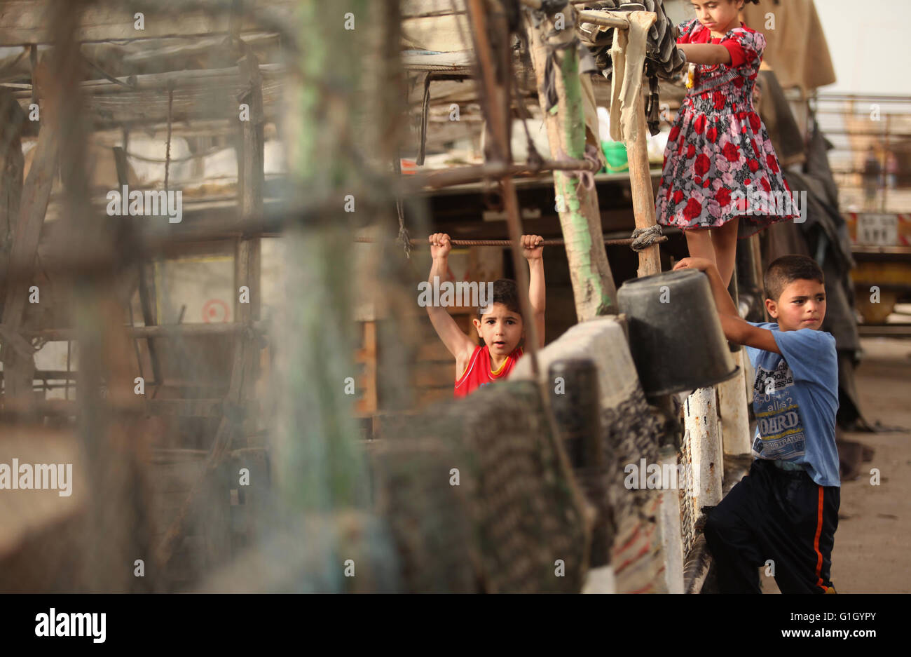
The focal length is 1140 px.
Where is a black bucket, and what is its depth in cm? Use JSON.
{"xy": [675, 332], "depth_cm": 281.7}
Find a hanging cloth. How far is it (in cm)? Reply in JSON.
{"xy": [628, 73], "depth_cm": 326.4}
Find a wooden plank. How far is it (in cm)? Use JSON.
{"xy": [642, 191], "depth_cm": 333.4}
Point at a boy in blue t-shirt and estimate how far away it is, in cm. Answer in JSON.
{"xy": [781, 438], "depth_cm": 340.7}
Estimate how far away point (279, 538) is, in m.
1.965
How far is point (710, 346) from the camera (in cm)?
281.8
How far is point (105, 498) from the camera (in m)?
1.919
